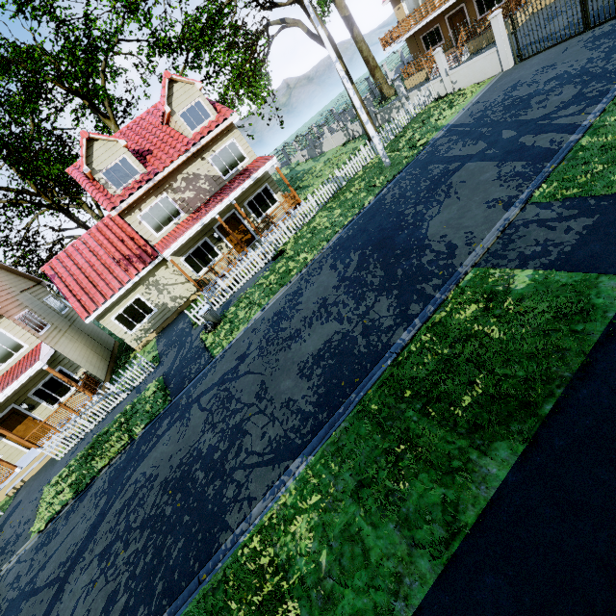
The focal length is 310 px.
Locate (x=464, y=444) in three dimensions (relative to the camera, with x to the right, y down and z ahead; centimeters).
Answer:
(226, 197, 446)

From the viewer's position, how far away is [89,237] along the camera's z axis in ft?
59.8

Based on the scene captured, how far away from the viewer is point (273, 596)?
4.57 m

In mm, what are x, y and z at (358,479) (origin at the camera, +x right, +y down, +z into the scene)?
(831, 2824, 5062)

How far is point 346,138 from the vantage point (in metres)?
27.8

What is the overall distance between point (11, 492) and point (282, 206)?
19.1 meters

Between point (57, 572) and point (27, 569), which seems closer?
point (57, 572)

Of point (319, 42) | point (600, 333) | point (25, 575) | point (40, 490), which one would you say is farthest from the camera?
point (319, 42)

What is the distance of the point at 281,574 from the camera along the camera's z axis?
4.68 meters

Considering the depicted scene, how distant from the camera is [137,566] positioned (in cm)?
668

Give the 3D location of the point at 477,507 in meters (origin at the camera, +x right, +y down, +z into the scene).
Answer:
(2.12, 2.49, 3.84)

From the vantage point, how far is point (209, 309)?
44.3 ft

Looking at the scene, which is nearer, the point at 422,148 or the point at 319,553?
the point at 319,553

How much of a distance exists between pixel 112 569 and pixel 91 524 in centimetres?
250

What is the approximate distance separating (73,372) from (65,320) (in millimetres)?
5160

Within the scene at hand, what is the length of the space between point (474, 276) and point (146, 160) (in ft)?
56.5

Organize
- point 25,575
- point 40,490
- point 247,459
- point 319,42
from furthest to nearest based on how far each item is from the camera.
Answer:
point 319,42, point 40,490, point 25,575, point 247,459

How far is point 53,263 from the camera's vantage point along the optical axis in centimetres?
1780

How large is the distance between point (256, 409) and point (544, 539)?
6172 mm

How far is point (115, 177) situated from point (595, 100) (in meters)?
19.2

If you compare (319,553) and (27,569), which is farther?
(27,569)

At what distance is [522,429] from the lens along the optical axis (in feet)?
13.4

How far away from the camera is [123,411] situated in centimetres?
1337
